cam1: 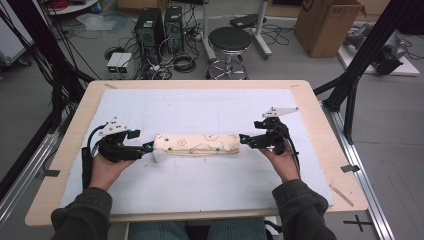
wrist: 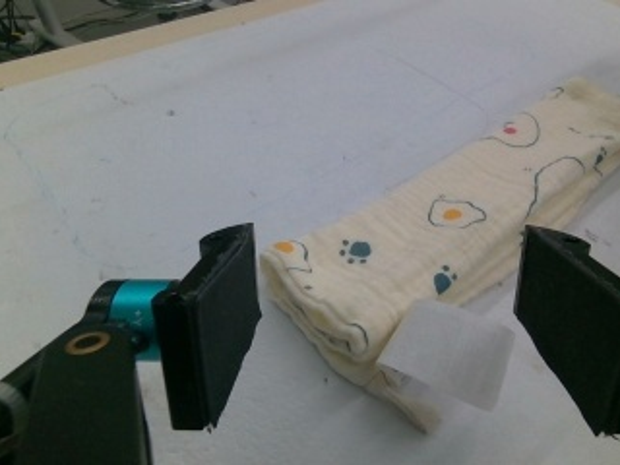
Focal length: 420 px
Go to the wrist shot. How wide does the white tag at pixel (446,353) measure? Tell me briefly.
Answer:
4.1 cm wide.
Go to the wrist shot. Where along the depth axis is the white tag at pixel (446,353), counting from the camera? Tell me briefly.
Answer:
Somewhere near 14.8 cm.
